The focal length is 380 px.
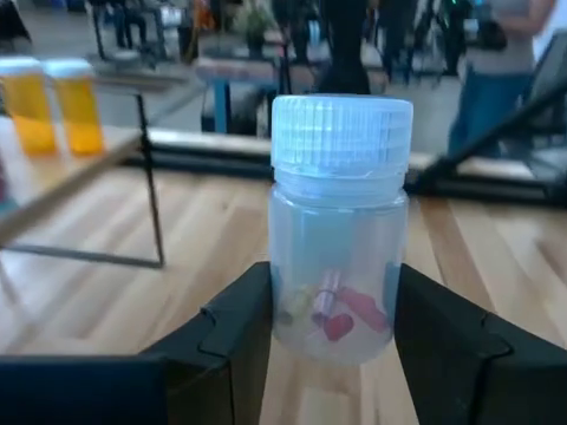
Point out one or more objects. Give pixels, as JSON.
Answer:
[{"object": "clear bottle", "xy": [338, 224]}]

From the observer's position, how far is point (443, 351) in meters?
0.07

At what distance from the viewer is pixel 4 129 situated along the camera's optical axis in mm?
323

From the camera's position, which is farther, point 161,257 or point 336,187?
point 161,257

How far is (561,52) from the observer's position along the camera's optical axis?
250.2 centimetres

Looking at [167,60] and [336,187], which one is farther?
[167,60]

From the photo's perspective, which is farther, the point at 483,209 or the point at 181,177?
the point at 181,177

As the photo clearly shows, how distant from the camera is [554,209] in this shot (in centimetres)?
54.3

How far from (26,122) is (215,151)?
1.275 ft

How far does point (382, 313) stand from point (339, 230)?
25mm

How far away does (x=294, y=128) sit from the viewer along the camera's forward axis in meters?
0.08

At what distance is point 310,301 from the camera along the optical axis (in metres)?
0.09

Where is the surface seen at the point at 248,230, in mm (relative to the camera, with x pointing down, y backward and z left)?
(22, -472, 42)

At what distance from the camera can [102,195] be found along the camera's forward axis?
54.1cm

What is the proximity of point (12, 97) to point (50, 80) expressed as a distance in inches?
1.10

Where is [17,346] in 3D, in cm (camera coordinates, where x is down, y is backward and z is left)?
(10.7, -31.3, 21.3)

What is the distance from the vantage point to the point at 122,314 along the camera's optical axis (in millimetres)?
346

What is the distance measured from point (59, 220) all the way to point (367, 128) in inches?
19.63
